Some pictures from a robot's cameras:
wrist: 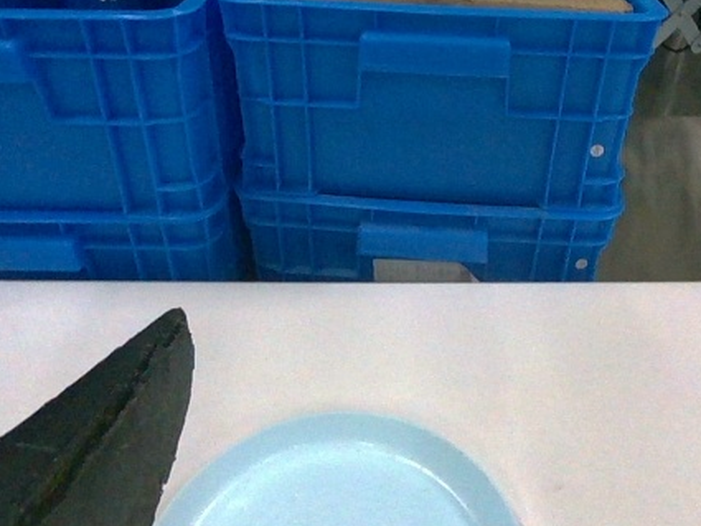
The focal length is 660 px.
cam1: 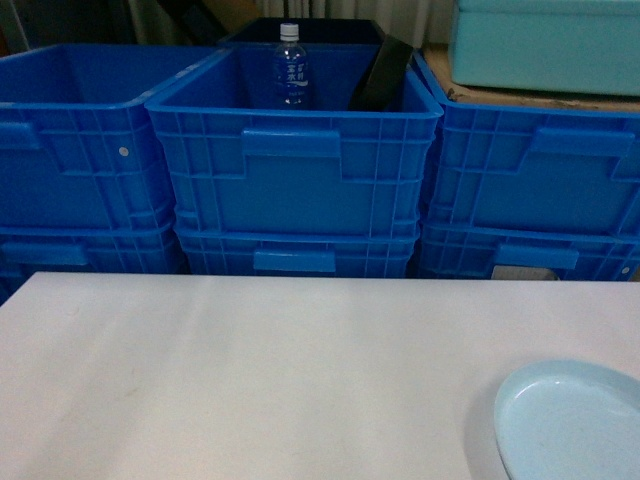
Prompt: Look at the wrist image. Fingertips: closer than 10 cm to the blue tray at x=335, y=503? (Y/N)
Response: N

